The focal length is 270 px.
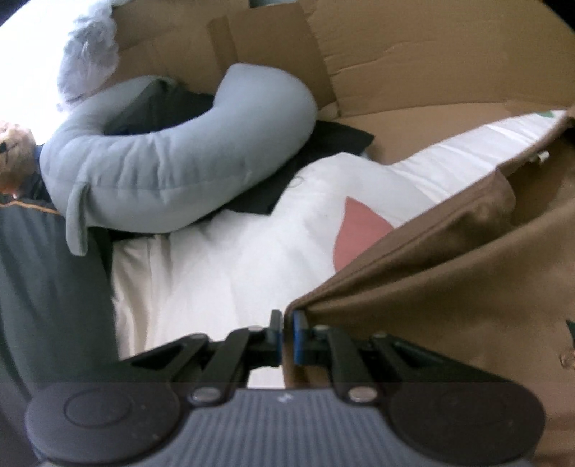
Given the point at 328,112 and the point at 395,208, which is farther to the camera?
the point at 328,112

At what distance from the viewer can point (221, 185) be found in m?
0.18

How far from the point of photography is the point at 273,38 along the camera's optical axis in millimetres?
243

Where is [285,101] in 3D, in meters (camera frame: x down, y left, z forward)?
(-0.134, 0.000, 0.199)

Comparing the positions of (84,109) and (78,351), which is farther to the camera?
(84,109)

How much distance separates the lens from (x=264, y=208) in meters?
0.20

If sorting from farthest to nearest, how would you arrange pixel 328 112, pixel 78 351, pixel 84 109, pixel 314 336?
pixel 328 112 > pixel 84 109 > pixel 78 351 > pixel 314 336

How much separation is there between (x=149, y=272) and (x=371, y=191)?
20.5cm

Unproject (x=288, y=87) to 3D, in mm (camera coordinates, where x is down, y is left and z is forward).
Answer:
(-158, -3, 210)

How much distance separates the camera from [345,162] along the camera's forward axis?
0.679 ft

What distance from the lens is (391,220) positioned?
191 mm

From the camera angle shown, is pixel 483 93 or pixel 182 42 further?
pixel 483 93

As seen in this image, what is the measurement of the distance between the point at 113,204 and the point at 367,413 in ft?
0.62

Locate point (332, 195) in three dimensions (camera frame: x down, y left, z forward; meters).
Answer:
(-0.046, -0.035, 0.193)

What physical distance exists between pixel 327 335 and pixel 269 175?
0.14m

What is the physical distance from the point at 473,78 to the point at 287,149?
0.33 meters

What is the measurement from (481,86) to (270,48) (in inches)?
12.24

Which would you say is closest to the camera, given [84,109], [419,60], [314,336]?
[314,336]

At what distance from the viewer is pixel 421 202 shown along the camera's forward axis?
0.20 m

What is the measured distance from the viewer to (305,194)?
7.71 inches

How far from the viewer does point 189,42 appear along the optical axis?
0.726ft

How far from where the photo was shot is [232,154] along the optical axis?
174 millimetres

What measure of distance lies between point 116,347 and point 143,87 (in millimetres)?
286
